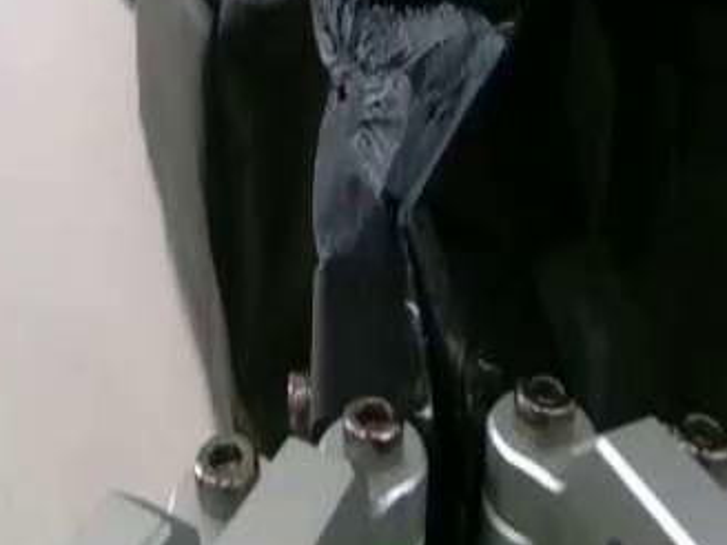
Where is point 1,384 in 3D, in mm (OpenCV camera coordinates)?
(-216, 50, 419)

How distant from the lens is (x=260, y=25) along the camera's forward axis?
153mm

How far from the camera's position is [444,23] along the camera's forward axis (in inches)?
4.73

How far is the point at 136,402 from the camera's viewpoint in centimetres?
37.3

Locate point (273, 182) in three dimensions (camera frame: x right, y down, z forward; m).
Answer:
(-0.022, -0.016, 0.174)

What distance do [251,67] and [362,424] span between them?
88 mm

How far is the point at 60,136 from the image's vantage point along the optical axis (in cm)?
33.5

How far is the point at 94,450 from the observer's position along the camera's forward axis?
1.322 feet

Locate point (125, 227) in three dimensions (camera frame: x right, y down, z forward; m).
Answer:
(-0.113, -0.016, 0.335)

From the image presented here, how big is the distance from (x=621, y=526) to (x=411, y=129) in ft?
0.199

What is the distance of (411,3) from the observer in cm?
12.1

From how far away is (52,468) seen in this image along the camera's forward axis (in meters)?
0.425

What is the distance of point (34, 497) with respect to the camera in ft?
1.464

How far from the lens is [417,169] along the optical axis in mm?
120

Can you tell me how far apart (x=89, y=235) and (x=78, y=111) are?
4.8 cm
